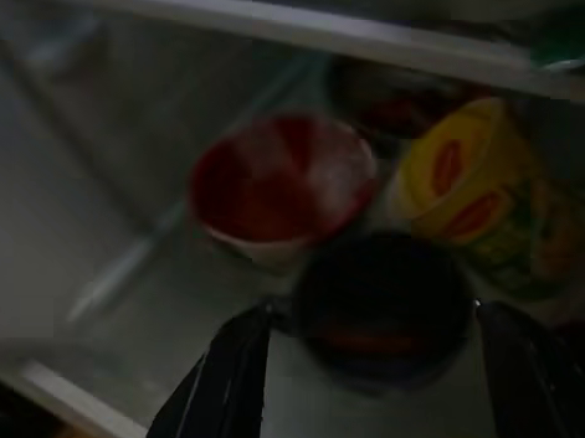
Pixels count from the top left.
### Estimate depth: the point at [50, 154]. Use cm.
32.7 centimetres

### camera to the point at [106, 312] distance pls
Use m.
0.390 metres

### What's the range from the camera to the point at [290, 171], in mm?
391 millimetres

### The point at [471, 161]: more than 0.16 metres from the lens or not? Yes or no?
yes

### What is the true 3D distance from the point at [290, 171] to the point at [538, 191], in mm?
191 millimetres

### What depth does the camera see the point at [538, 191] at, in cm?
25.2 centimetres

